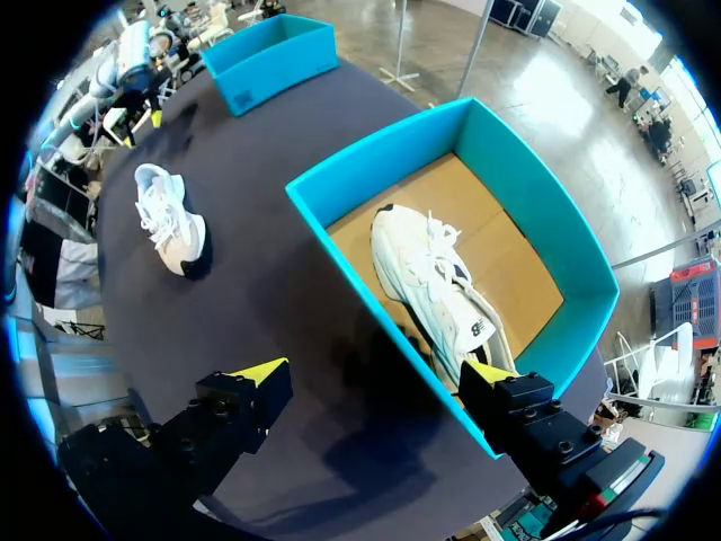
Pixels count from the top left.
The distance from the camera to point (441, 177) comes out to 37.4 centimeters.
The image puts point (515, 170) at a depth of 28.9 centimeters.
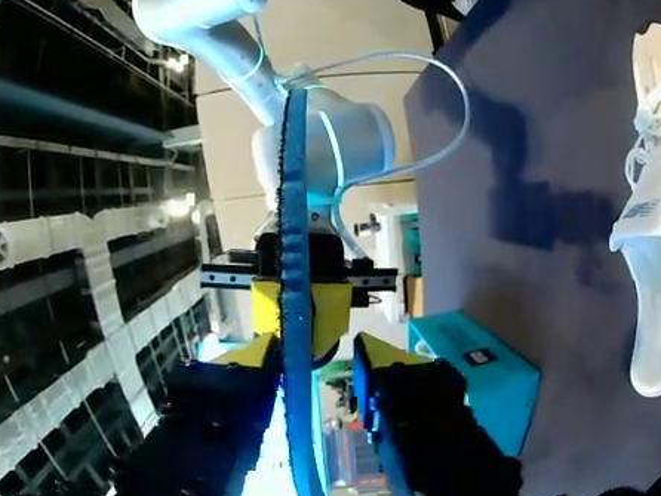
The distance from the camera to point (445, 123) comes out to 68.6 centimeters.
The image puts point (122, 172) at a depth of 488.1 centimeters.
